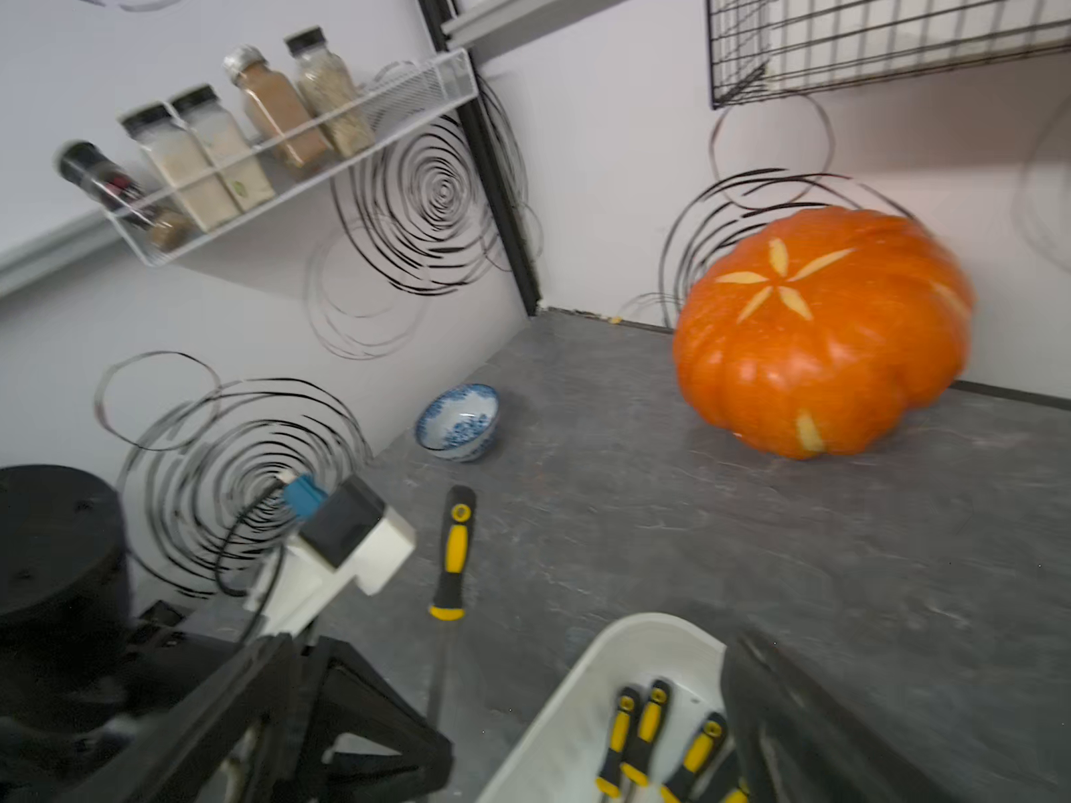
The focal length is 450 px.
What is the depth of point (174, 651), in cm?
19.4
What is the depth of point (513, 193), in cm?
78.5
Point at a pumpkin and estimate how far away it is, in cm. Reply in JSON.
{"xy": [823, 324], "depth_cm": 35.2}
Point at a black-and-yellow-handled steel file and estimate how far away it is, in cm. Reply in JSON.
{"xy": [703, 748], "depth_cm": 28.5}
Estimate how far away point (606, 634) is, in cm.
30.9
